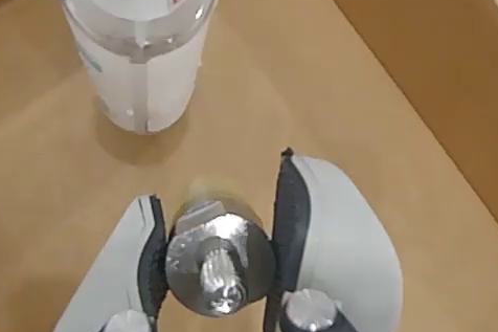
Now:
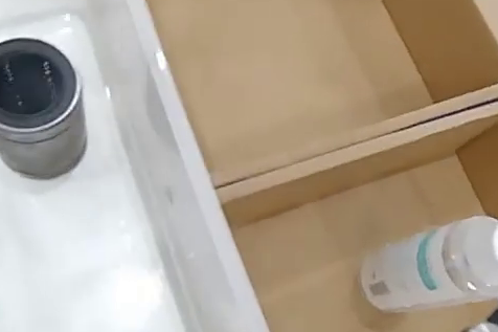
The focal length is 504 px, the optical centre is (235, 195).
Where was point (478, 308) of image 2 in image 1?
[303, 94]
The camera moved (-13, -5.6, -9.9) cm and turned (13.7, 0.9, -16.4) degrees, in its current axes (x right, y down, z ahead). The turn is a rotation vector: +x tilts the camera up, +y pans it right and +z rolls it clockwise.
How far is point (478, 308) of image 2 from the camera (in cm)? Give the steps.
In image 1: (303, 94)
Lens distortion: too large to triangulate
Depth by eye ≈ 32.4 cm
